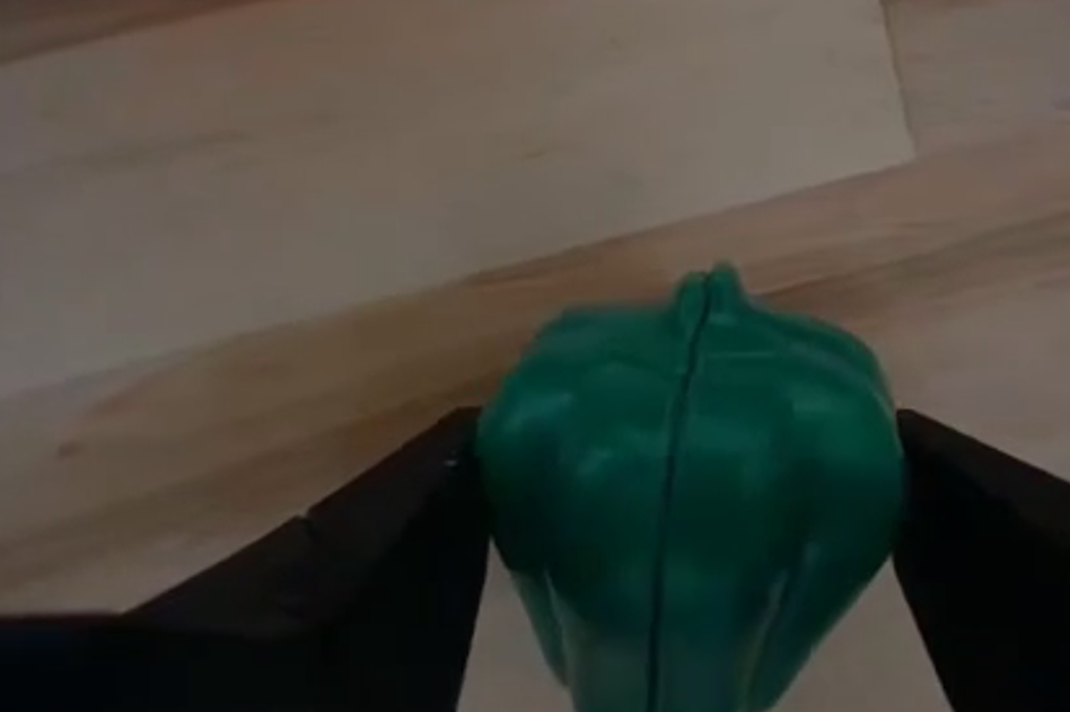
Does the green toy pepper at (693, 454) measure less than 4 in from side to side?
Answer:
Yes.
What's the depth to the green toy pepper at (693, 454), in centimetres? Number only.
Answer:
8.0
